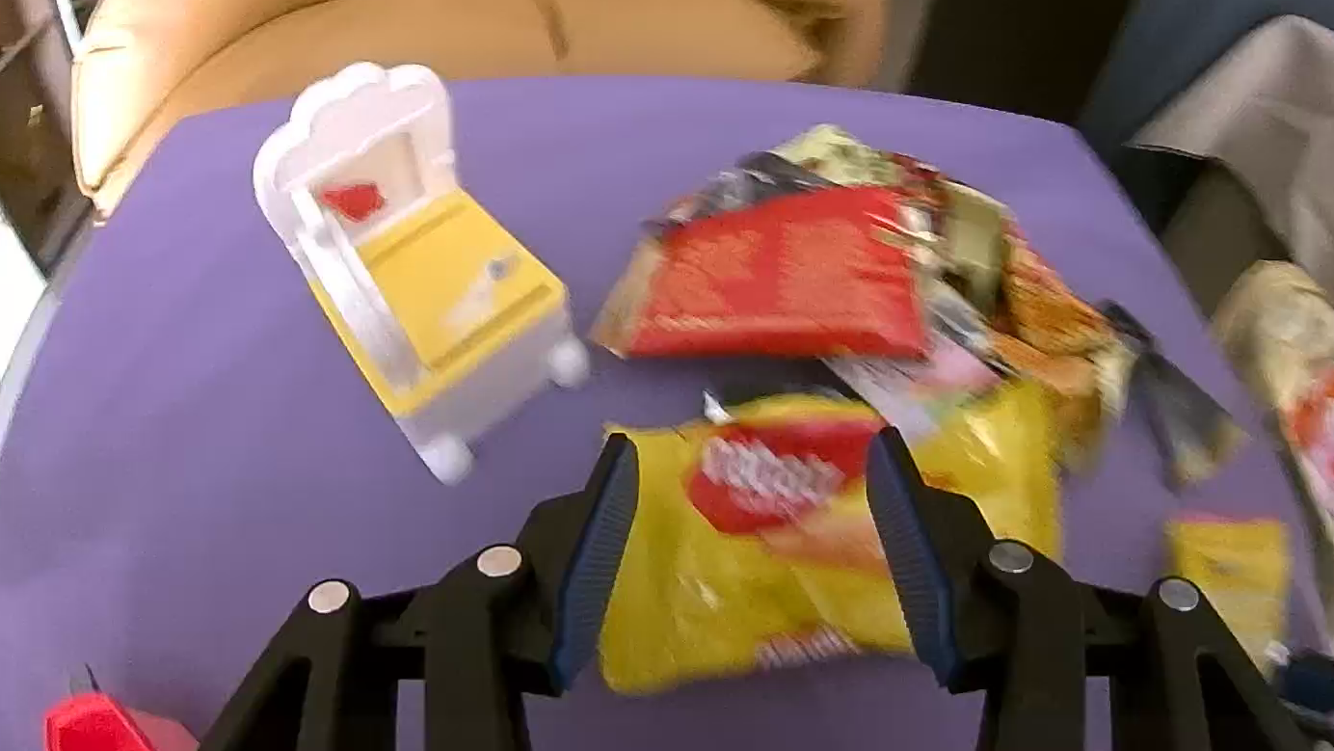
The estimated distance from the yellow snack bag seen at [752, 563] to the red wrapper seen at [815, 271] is seven centimetres.
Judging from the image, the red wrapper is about eight centimetres long.
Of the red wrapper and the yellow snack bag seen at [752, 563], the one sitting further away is the red wrapper.
